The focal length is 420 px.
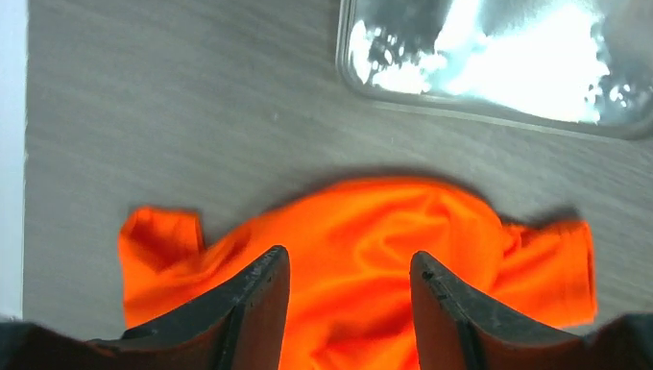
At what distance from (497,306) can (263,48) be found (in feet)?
0.628

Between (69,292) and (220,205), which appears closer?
(220,205)

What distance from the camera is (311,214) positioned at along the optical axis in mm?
252

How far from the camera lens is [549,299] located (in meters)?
0.252

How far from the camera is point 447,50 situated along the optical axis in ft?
0.726

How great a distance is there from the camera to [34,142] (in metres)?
0.276

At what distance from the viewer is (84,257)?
312 mm

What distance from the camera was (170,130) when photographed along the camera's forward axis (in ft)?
0.856

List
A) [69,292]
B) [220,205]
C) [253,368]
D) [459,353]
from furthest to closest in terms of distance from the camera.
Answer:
1. [69,292]
2. [220,205]
3. [253,368]
4. [459,353]

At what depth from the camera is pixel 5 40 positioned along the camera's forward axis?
0.250m

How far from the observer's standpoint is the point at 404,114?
0.239 metres

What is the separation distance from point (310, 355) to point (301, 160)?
128mm

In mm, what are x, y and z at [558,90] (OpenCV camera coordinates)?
(127, -52, 221)

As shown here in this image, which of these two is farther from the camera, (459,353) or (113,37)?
(113,37)

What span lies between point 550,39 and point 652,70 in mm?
59

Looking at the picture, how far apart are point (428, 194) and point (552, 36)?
106 millimetres

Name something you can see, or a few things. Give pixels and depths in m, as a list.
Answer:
- metal tray (524,39): 0.214 m

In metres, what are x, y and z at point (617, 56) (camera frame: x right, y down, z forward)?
(0.155, -0.068, 0.212)
